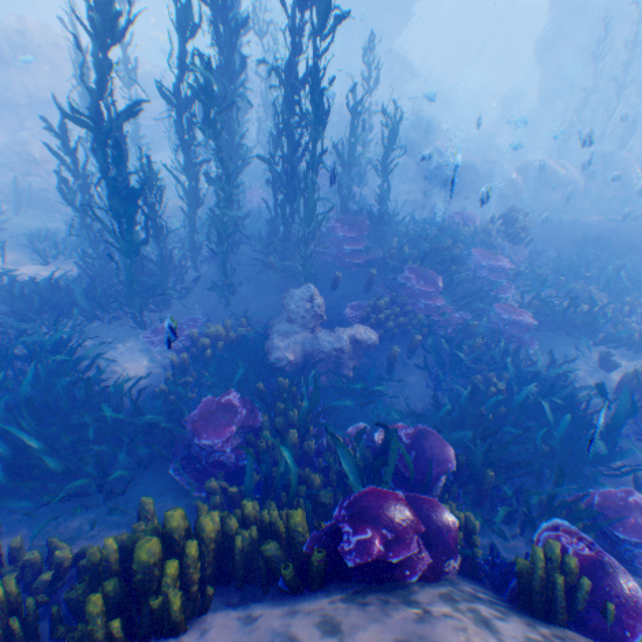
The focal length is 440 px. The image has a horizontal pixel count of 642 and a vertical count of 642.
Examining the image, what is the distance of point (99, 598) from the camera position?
11.8 feet

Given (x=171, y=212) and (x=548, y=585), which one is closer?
(x=548, y=585)

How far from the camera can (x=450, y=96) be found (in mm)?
45096

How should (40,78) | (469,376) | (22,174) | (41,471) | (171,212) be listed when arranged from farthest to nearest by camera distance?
(40,78) → (22,174) → (171,212) → (469,376) → (41,471)

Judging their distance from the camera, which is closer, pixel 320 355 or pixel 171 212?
pixel 320 355

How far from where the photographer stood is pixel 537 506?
21.8 ft

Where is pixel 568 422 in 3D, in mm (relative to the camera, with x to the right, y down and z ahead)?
(4348, 1766, 7645)

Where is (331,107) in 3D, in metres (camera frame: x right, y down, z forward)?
(0.57, -11.39, 22.81)

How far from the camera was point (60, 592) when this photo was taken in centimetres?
472

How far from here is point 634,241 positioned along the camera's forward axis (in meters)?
14.0

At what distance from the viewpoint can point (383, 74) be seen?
35384mm

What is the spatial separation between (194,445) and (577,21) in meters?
36.1

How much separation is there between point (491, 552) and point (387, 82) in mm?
38450

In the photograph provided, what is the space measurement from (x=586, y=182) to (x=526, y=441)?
15122 millimetres

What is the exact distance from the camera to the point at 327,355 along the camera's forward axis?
861 cm

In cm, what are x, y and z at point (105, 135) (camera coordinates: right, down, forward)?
(-350, -303, 708)

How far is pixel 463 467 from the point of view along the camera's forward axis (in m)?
6.81

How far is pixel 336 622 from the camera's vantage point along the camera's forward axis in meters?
3.29

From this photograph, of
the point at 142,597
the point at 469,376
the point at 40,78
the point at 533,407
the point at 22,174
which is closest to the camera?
the point at 142,597

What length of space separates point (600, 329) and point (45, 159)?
19112 mm

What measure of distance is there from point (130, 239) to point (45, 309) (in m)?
2.85

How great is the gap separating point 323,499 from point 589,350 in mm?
7322

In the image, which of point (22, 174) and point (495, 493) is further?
point (22, 174)
